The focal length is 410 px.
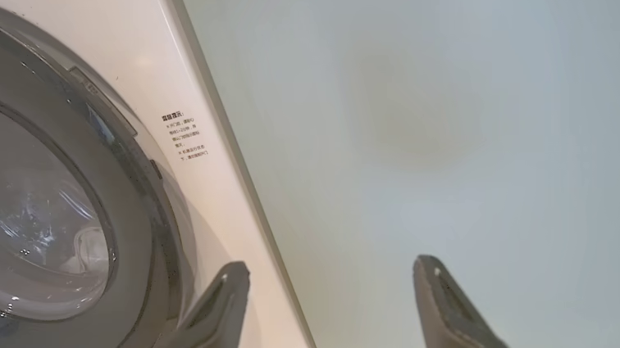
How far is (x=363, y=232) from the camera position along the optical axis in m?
0.420

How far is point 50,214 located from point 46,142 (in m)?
0.113

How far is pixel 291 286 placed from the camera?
468mm

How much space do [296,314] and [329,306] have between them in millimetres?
44

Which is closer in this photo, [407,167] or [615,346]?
[407,167]

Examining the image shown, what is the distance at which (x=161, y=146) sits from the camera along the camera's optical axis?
402mm

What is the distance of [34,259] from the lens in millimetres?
504

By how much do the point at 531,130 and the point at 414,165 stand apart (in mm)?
111

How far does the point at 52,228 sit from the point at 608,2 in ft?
1.972

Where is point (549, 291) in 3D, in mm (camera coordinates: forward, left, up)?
(431, -276, -135)

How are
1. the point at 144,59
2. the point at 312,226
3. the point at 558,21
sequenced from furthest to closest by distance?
the point at 312,226, the point at 144,59, the point at 558,21

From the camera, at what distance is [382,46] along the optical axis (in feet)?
1.142

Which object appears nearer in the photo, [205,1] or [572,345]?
[205,1]

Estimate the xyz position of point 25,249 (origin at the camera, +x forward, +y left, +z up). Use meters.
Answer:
(0.502, 0.355, -0.094)

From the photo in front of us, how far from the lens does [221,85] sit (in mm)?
374

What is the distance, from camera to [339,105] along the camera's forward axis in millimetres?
371

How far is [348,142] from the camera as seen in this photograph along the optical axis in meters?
0.383

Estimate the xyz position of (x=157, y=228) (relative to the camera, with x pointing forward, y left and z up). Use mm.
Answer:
(403, 152, -55)

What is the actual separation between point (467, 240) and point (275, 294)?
227 mm

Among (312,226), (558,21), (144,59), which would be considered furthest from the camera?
(312,226)

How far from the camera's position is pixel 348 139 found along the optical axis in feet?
1.254

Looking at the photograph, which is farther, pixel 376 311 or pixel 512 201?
pixel 376 311

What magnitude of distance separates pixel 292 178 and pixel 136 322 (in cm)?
25.8
